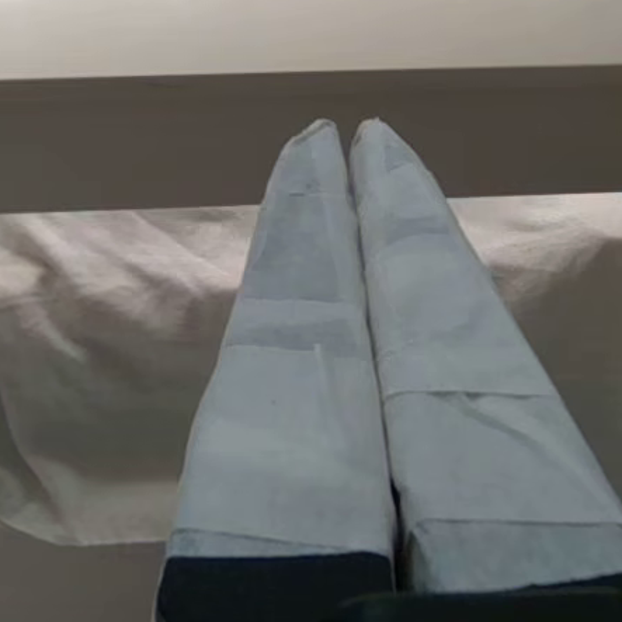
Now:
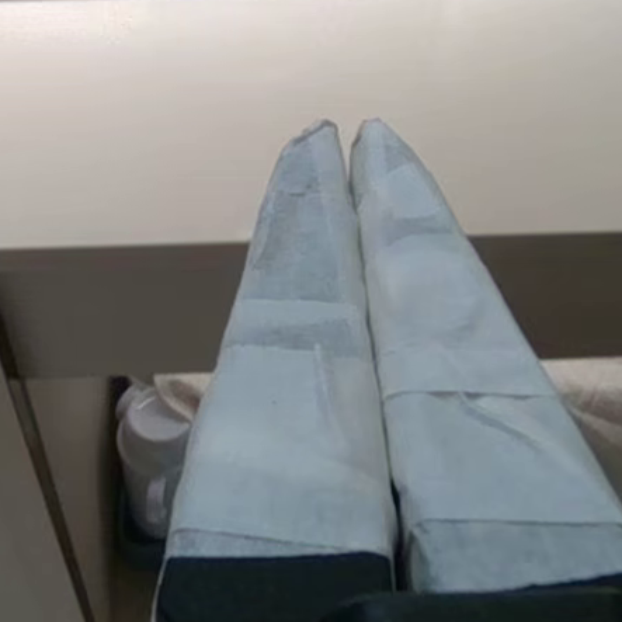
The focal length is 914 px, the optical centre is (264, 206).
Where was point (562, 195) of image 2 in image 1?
[123, 52]
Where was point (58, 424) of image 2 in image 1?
out of view
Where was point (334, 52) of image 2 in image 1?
out of view
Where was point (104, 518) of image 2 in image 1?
out of view
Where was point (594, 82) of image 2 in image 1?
out of view
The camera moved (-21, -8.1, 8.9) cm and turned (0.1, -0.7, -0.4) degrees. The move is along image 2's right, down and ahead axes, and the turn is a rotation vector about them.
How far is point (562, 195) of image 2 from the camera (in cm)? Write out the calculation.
Same point in image 1: (123, 52)
Lens distortion: small
Without the rotation = (123, 52) rotated by (-0.1, 0.7, 0.4) degrees = (136, 53)
Disparity in x = 136 - 562 = -426 px
Pixels from centre = 136 - 264 = -128 px
Depth = (focal length * move right - pixels from centre * move ahead) / disparity = (914 * (-21) - (-128) * 8.9) / (-426) = (-19194 - (-1139.2)) / (-426) = -18054.8 / (-426) = 42.4 cm
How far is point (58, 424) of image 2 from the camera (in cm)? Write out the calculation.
Same point in image 1: out of view, so can't triangulate
Depth by eye ≈ 55.7 cm
